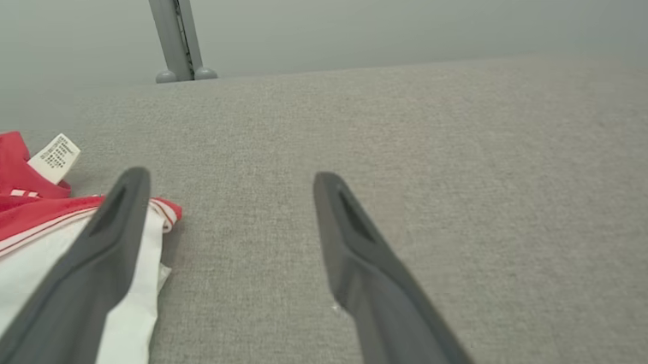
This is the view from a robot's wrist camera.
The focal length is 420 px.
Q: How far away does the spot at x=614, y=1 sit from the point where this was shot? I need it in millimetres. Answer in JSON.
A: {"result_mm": 655}
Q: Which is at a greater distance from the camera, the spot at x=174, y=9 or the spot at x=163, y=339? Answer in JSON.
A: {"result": "spot at x=174, y=9"}
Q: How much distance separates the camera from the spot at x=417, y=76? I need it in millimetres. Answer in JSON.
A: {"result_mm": 408}
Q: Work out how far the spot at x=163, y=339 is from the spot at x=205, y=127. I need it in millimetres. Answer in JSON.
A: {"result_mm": 184}
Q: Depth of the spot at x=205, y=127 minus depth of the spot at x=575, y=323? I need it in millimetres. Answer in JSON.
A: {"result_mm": 120}
